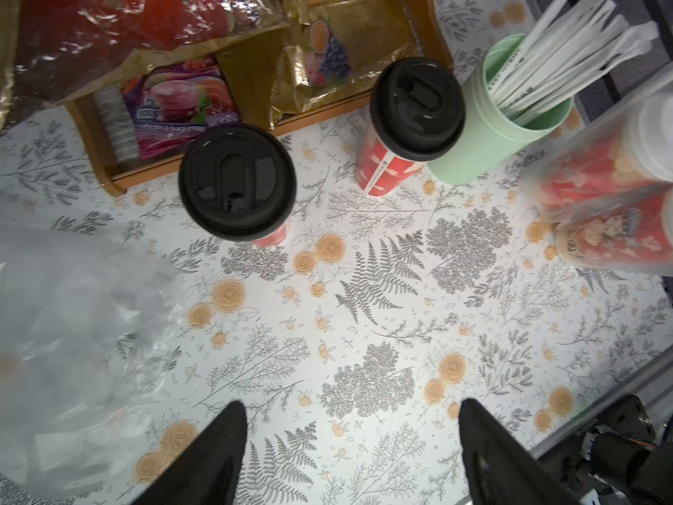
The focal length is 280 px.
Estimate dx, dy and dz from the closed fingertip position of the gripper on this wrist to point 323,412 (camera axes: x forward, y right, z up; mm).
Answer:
(281, -21, -148)

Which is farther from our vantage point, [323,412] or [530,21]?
[530,21]

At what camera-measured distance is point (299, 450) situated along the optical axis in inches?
14.51

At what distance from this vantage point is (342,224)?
0.41 meters

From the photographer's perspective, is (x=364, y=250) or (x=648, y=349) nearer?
(x=364, y=250)

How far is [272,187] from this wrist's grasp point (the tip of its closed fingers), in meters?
0.16

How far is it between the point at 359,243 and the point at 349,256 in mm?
23

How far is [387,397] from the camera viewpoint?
388 mm

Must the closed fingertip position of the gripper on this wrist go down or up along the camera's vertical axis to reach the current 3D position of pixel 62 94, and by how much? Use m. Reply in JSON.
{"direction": "up", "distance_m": 0.148}

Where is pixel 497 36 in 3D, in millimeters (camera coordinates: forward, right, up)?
(467, 274, 344)

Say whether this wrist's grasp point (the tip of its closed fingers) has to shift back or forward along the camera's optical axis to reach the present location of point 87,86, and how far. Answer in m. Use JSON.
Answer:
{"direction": "forward", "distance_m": 0.105}

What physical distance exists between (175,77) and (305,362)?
373mm

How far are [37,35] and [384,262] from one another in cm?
36.6

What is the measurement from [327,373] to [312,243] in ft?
0.54

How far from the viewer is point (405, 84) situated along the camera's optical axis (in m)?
0.24

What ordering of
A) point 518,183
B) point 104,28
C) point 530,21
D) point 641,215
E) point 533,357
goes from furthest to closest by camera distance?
point 530,21
point 518,183
point 533,357
point 641,215
point 104,28

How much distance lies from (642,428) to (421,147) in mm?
546

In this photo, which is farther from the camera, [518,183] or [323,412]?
[518,183]

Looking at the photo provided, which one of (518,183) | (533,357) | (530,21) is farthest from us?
(530,21)

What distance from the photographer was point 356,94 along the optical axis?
379 millimetres

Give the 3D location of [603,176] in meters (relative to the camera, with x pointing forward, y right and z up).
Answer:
(0.331, 0.327, 0.087)

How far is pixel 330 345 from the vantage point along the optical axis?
38.7cm

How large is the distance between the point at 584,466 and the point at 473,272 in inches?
11.86

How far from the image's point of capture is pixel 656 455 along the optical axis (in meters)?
0.33

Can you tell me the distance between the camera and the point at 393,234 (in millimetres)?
412

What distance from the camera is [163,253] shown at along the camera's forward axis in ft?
1.23

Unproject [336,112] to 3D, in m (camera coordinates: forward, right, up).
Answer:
(0.393, 0.001, 0.182)
